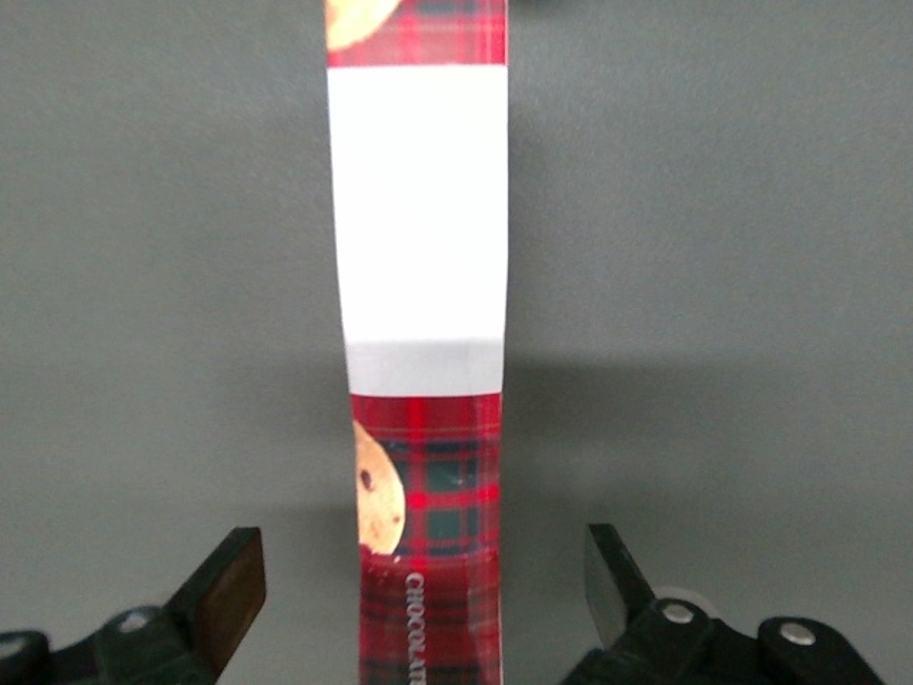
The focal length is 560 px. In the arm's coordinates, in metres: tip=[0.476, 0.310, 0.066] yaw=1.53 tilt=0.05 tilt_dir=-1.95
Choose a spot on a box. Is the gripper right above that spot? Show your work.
Box: pixel (428, 216)
Spot straight below the gripper: (419, 527)
Error right in the image ~ 0.006 m
Error up in the image ~ 0.088 m
Image right, in the arm's axes = (cos(yaw), sin(yaw)) = (cos(1.53), sin(1.53)) = (0.041, 0.999)
Image up, in the arm's axes = (-sin(yaw), cos(yaw)) = (-0.999, 0.041)
Move = error right * image right + error up * image up = 0.006 * (0.041, 0.999) + 0.088 * (-0.999, 0.041) = (-0.088, 0.010) m
Target = tip + move = (0.476, 0.310) + (-0.088, 0.010) = (0.388, 0.320) m
Length of the move = sqrt((-0.088)**2 + 0.010**2) = 0.089 m
Lined up (within 0.02 m)? 0.089 >= 0.02, so no
